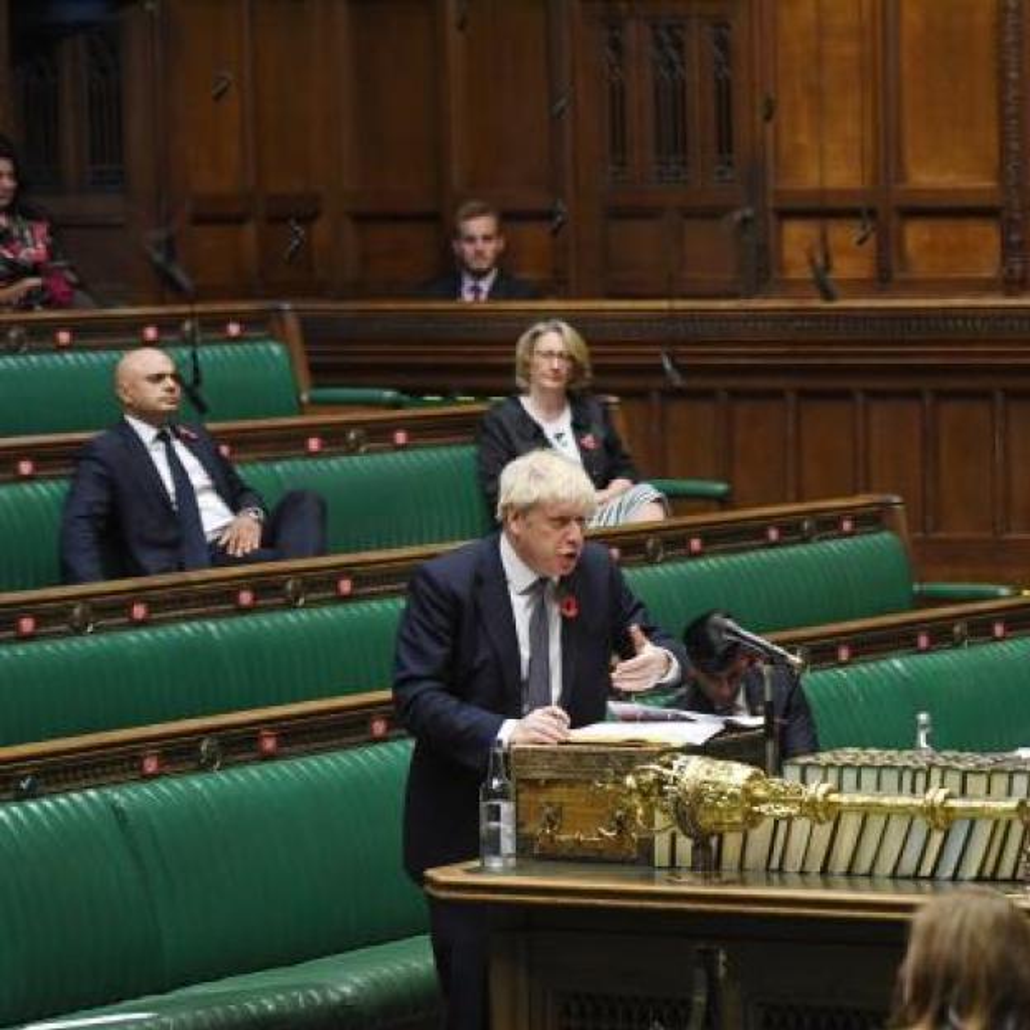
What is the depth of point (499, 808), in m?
14.11
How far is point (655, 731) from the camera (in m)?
14.11
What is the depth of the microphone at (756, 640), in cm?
1496.6
